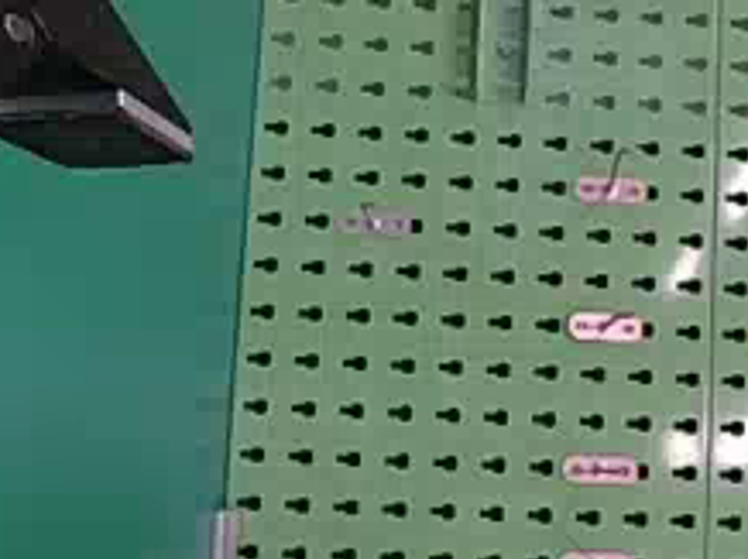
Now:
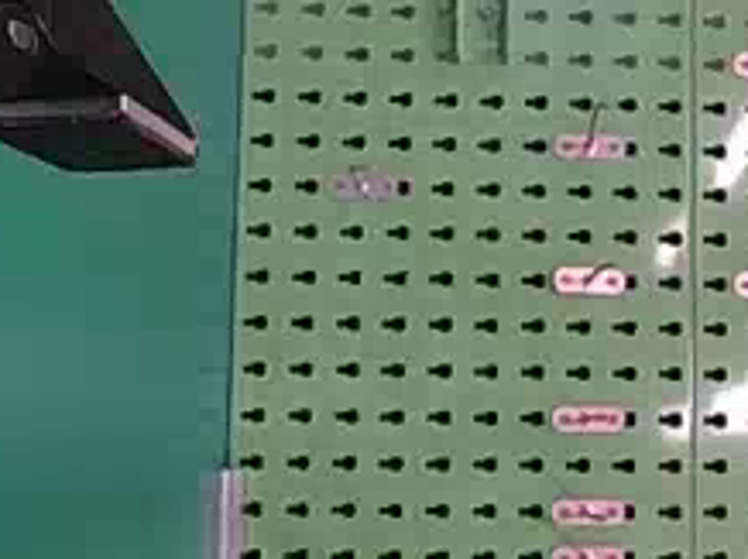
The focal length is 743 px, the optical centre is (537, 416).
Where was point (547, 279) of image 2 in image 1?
[561, 324]
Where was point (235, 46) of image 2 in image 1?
[249, 76]
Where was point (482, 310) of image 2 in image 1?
[494, 354]
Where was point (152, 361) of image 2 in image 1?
[150, 403]
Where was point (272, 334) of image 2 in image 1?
[276, 371]
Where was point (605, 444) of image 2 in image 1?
[616, 496]
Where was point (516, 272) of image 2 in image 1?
[530, 316]
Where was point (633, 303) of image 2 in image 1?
[649, 351]
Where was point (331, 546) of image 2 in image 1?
out of view
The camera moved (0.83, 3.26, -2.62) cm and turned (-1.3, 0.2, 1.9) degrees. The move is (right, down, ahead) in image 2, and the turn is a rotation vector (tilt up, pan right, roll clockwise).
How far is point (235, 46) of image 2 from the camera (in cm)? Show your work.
Match in image 1: (249, 76)
Lens distortion: small
With the camera's turn undone = (249, 76) rotated by (1.3, -0.2, -1.9) degrees = (231, 65)
Disparity in y = 65 - 46 = 19 px
Pixels from centre = 65 - 416 = -351 px
Depth = (focal length · move down - pixels from centre · move ahead) / disparity = (743 · 3.26 - (-351) · (-2.62)) / 19 = (2422.18 - 919.62) / 19 = 1502.56 / 19 = 79.1 cm
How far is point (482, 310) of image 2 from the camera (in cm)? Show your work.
Match in image 1: (494, 354)
Lens distortion: small
With the camera's turn undone = (494, 354) rotated by (1.3, -0.2, -1.9) degrees = (489, 338)
Disparity in y = 338 - 310 = 28 px
Pixels from centre = 338 - 416 = -78 px
Depth = (focal length · move down - pixels from centre · move ahead) / disparity = (743 · 3.26 - (-78) · (-2.62)) / 28 = (2422.18 - 204.36) / 28 = 2217.82 / 28 = 79.2 cm
